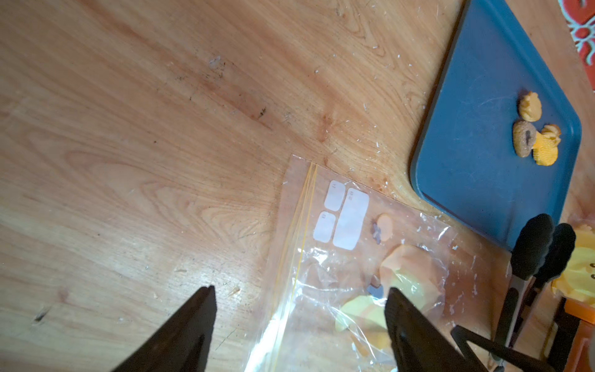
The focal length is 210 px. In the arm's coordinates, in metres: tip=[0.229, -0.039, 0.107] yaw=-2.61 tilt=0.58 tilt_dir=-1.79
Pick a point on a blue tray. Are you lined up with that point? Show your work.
Blue tray: at (467, 168)
Spot straight below the gripper: (258, 236)
Gap right in the picture ≈ 0.274 m
Gap up in the picture ≈ 0.052 m
Picture right, in the arm's axes = (cos(yaw), sin(yaw)) = (cos(-2.61), sin(-2.61)) = (-0.862, -0.507)
Picture up, in the arm's axes = (-sin(yaw), cos(yaw)) = (0.507, -0.862)
Move = gap right × picture right + gap up × picture up = 0.274 × (-0.862, -0.507) + 0.052 × (0.507, -0.862) = (-0.210, -0.184) m
Target = tip + move = (0.229, -0.039) + (-0.210, -0.184) = (0.019, -0.223) m
Length of the move = √((-0.210)² + (-0.184)²) = 0.279 m
Lined up (within 0.02 m)? 0.279 ≥ 0.02, so no
